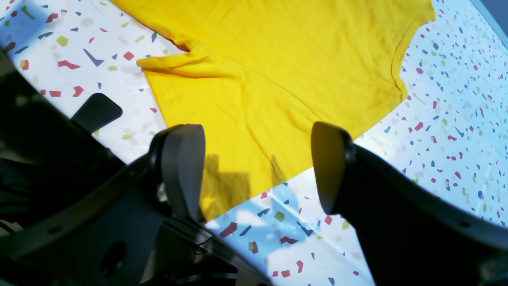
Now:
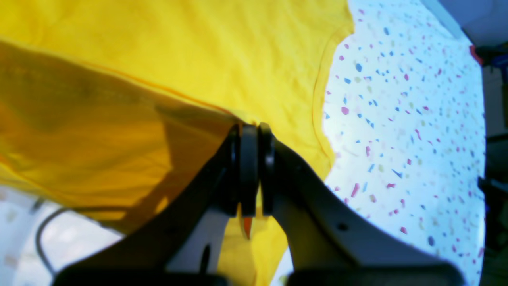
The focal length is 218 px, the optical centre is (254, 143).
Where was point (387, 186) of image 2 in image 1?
[448, 136]
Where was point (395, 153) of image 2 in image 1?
[460, 117]
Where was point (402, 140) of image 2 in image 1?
[467, 110]
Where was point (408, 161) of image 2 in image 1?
[471, 128]
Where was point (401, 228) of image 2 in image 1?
[456, 172]
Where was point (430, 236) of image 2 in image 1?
[480, 191]
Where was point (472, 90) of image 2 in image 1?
out of view
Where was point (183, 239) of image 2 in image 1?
on the gripper
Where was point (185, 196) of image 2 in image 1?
on the gripper
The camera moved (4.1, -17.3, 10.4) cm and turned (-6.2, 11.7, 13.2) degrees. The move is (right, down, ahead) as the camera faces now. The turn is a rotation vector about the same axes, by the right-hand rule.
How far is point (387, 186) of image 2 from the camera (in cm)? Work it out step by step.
Match in image 1: (448, 136)
Lens distortion: small
Corrected for the turn = (448, 136) rotated by (6.2, -11.7, -13.2) degrees = (374, 81)
Disparity in y = 81 − 186 = -105 px
Pixels from centre = 81 − 143 = -62 px
Depth = (focal length × move down − pixels from centre × move ahead) / disparity = (218 × (-17.3) − (-62) × 10.4) / (-105) = (-3771.4 − (-644.8)) / (-105) = -3126.6 / (-105) = 29.8 cm
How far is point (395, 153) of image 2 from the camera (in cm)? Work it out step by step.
Match in image 1: (460, 117)
Lens distortion: small
Corrected for the turn = (460, 117) rotated by (6.2, -11.7, -13.2) degrees = (381, 62)
Disparity in y = 62 − 153 = -91 px
Pixels from centre = 62 − 143 = -81 px
Depth = (focal length × move down − pixels from centre × move ahead) / disparity = (218 × (-17.3) − (-81) × 10.4) / (-91) = (-3771.4 − (-842.4)) / (-91) = -2929 / (-91) = 32.2 cm
